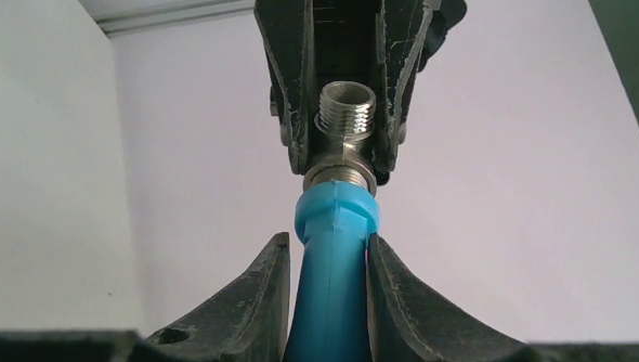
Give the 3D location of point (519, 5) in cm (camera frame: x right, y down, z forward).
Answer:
(39.0, -34.1, 90.0)

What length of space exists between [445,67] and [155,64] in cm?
54.2

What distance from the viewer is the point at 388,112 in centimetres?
16.5

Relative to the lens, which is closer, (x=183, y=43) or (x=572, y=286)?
(x=572, y=286)

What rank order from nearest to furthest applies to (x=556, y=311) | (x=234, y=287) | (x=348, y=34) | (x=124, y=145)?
1. (x=234, y=287)
2. (x=348, y=34)
3. (x=556, y=311)
4. (x=124, y=145)

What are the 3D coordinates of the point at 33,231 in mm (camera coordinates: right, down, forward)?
(-303, 54, 501)

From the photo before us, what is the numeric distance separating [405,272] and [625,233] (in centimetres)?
84.6

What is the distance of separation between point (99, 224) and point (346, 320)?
25.15 inches

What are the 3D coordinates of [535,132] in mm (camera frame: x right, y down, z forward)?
(391, -87, 829)

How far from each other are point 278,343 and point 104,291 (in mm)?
620

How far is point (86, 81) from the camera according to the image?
72.1 cm

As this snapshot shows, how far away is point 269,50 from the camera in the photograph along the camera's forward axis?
0.184 m

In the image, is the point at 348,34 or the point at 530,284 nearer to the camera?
the point at 348,34

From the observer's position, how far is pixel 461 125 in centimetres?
83.2

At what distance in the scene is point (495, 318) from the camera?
744 millimetres

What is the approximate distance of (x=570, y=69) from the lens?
865mm

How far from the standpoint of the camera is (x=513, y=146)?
0.821 m

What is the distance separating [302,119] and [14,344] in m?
0.136

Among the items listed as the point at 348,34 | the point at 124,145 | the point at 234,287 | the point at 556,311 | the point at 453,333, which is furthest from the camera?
the point at 124,145

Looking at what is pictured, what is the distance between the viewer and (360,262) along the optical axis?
130 mm

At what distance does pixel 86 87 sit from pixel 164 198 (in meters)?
0.219

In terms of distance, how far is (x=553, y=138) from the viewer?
826 millimetres

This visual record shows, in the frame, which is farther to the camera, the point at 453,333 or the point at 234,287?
the point at 234,287
